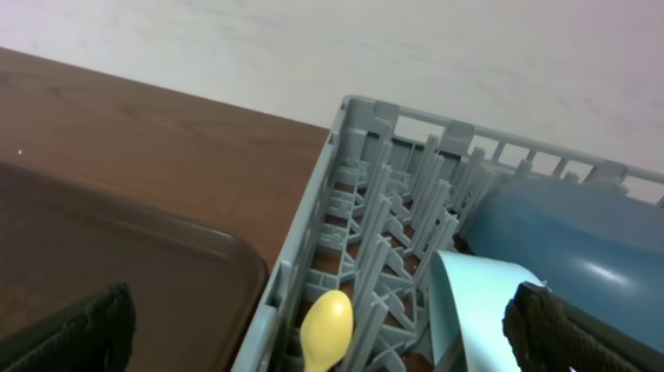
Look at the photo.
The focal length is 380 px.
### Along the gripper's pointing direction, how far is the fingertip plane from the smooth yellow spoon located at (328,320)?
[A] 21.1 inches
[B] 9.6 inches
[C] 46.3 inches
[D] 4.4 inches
D

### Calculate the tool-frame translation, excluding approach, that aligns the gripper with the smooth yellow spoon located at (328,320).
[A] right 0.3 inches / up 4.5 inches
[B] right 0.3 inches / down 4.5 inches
B

